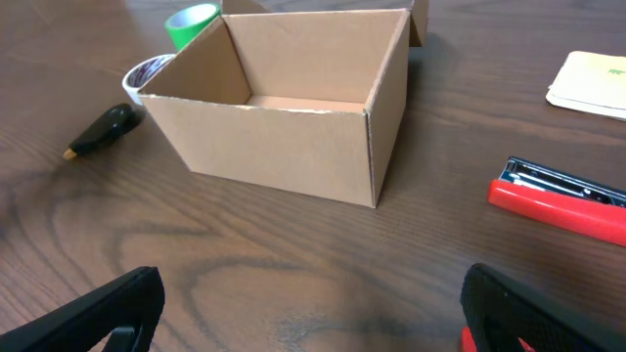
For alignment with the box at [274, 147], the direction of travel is left.
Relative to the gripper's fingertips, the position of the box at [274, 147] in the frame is higher.
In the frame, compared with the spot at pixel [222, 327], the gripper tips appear higher.
